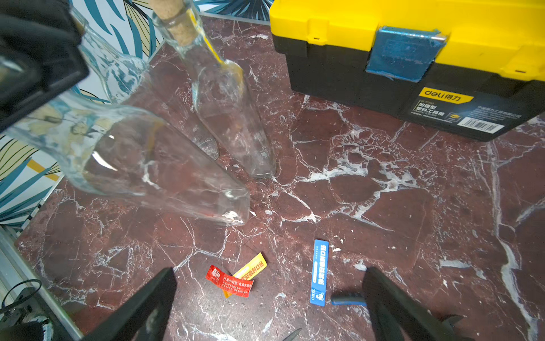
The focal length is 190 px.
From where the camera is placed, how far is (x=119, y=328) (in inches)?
2.43

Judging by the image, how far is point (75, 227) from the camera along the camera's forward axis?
406mm

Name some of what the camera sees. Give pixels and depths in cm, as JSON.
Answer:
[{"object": "yellow label", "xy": [253, 267], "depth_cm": 30.3}]

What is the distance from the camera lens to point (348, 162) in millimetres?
330

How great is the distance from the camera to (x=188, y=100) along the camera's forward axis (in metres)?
0.463

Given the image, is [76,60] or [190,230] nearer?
[76,60]

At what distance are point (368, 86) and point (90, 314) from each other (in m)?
0.591

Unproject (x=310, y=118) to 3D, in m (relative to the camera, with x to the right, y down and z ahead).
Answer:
(0.085, -0.090, 0.375)

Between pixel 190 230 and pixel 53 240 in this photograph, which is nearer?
pixel 190 230

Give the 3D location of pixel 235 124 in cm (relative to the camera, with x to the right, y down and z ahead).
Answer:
(-3.4, -4.3, 20.3)

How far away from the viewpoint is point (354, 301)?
24.8 cm

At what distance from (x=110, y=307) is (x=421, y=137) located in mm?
594

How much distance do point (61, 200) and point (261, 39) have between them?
1.937ft

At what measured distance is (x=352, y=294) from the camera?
10.01 inches

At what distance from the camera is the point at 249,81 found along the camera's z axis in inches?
17.36

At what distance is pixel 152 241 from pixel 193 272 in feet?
0.335

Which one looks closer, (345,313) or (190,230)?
(345,313)

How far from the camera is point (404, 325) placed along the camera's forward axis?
2.67 inches
